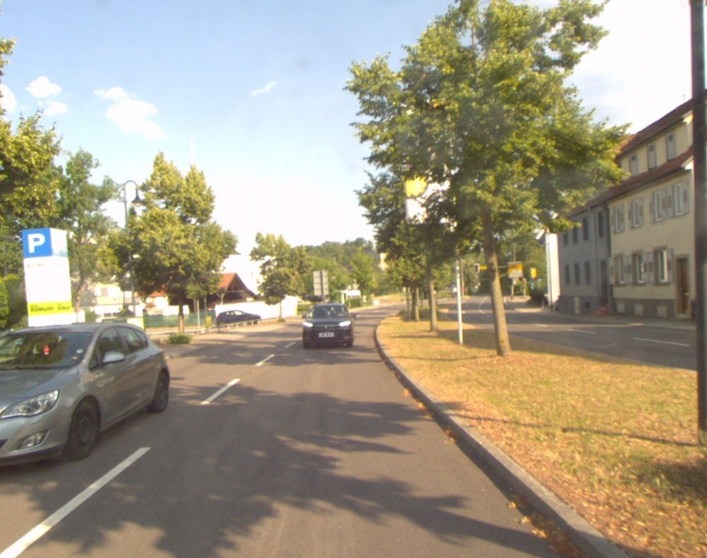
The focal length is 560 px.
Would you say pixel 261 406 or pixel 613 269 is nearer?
pixel 261 406

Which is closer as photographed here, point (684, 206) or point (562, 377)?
point (562, 377)

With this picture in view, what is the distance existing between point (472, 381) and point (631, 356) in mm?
6189

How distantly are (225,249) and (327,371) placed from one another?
13868 mm

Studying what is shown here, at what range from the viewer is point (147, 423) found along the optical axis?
809cm

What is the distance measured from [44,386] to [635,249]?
3214 centimetres

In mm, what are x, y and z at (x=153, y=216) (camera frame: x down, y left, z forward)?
(-2463, 8099, 21726)

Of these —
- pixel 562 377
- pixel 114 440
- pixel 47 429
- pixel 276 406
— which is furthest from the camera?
pixel 562 377

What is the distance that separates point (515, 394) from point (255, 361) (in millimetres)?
9492

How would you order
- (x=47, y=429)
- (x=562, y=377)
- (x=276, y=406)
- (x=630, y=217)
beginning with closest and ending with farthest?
(x=47, y=429) < (x=276, y=406) < (x=562, y=377) < (x=630, y=217)

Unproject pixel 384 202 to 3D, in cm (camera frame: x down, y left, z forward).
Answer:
(-335, -120, 2545)

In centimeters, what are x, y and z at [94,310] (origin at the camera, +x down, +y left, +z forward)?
(420, 3523, 7193)

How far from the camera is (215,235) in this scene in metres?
25.2

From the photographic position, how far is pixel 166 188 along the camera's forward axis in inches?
982

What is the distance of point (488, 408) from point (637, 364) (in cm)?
666

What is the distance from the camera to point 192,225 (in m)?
23.7

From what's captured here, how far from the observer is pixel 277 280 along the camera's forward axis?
155ft

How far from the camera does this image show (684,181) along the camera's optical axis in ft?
87.1

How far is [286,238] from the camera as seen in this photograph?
48.8 meters

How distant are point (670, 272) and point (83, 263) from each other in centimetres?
6757

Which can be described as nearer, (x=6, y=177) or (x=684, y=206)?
(x=6, y=177)

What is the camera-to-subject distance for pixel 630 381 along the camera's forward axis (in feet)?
32.3

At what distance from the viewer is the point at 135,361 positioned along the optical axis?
7600 millimetres
